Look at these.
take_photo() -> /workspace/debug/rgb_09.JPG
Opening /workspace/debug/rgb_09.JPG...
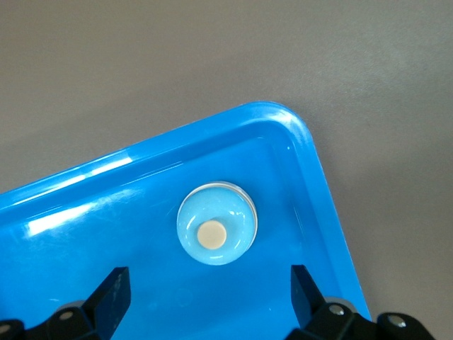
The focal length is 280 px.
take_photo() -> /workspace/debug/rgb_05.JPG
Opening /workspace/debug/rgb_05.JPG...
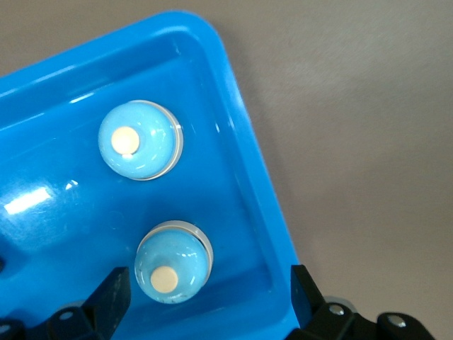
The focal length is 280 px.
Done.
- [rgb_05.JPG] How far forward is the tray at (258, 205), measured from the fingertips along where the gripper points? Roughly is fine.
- Counting only the direction the gripper points, the tray at (258, 205) is ahead of the jaw tips by 5 cm.
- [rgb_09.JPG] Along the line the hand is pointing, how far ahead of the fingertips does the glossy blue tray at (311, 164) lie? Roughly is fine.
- For the fingertips to be even with the glossy blue tray at (311, 164), the arm must advance 3 cm.
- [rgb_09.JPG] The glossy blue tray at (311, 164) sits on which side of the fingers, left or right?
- The glossy blue tray at (311, 164) lies to the gripper's right.
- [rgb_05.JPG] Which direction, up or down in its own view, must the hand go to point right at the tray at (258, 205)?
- In the wrist camera frame, the gripper points at the tray at (258, 205) by going up.
